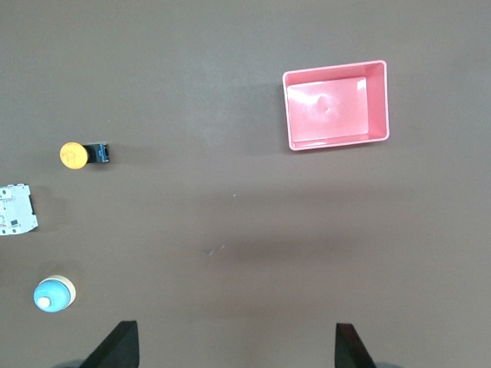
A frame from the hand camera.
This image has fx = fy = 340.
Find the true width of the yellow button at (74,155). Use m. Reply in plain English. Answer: Just about 0.040 meters.
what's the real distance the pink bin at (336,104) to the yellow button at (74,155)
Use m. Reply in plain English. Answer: About 0.400 meters apart.
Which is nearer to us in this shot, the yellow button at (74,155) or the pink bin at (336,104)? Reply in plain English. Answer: The yellow button is the nearer one.
